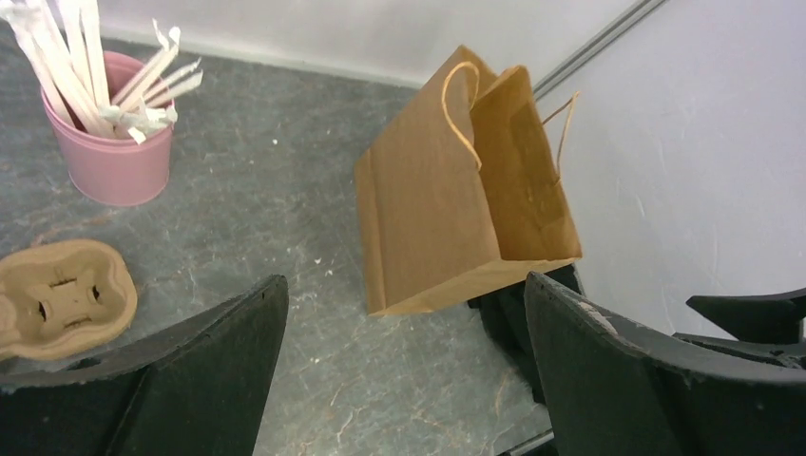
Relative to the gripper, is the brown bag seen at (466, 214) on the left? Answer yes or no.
no
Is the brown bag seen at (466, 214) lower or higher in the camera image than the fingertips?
In the camera image, the brown bag seen at (466, 214) appears higher than the fingertips.
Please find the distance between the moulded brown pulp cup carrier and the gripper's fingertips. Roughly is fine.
The distance from the fingertips to the moulded brown pulp cup carrier is 45 cm.
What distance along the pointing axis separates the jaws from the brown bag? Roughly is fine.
The gripper's remaining advance to be level with the brown bag is 21 cm.
